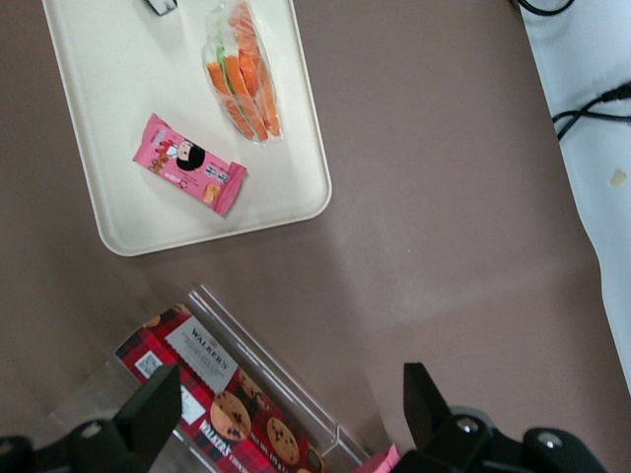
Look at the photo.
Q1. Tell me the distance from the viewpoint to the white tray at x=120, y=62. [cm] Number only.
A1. 42.3

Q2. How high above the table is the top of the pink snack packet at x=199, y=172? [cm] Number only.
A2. 3.7

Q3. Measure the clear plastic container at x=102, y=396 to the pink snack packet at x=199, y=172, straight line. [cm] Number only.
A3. 26.2

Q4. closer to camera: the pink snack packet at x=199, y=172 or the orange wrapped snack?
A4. orange wrapped snack

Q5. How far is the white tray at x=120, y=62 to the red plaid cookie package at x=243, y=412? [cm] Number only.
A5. 39.8

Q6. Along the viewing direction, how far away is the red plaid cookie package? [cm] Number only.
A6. 35.4

